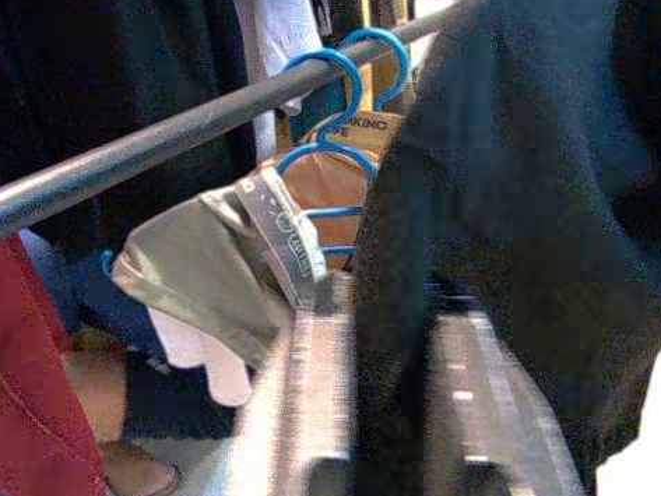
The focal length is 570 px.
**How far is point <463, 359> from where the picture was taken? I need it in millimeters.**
about 75 mm

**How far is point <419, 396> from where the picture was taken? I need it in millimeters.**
about 82 mm

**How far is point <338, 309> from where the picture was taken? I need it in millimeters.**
about 80 mm

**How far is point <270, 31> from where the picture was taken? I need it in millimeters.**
about 483 mm

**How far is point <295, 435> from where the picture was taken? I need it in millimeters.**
about 65 mm

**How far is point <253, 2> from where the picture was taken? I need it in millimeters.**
about 482 mm

